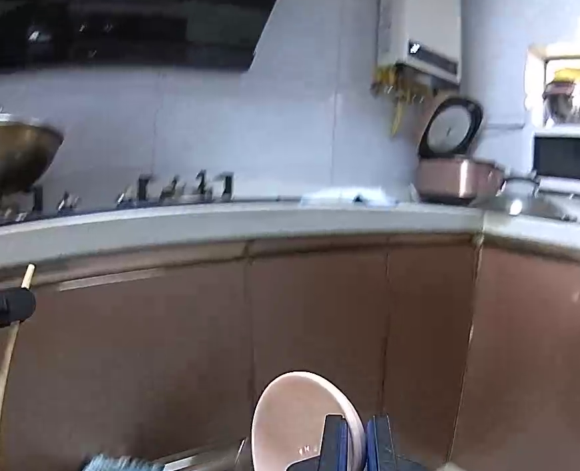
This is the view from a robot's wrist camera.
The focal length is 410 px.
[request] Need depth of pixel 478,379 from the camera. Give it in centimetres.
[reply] 91.3 centimetres.
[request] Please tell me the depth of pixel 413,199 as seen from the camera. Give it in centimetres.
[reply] 152.4 centimetres.
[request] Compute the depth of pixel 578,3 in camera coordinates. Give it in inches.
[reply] 43.0 inches.
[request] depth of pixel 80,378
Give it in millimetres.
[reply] 486 millimetres.
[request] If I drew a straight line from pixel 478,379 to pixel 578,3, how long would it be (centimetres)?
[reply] 143.1 centimetres.
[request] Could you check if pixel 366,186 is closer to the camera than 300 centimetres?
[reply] Yes.
